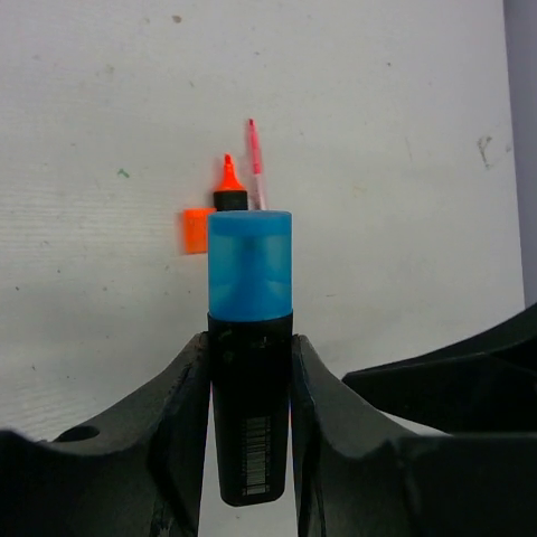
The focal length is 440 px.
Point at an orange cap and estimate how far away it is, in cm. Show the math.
Position in the image: (194, 217)
Edge pixels: (199, 208), (199, 252)
Apparent size = 252 - 208 = 44 px
Physical size ≈ 3.1 cm
Depth = focal length · physical size / apparent size = 440 · 3.1 / 44 = 31.0 cm
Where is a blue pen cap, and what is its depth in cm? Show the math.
Position in the image: (248, 241)
Edge pixels: (250, 210), (250, 321)
Apparent size = 321 - 210 = 111 px
Physical size ≈ 3.3 cm
Depth = focal length · physical size / apparent size = 440 · 3.3 / 111 = 13.1 cm
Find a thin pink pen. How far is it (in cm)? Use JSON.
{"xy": [256, 159], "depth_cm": 34.8}
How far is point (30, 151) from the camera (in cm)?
25.4
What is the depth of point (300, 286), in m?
0.377
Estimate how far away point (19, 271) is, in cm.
24.9
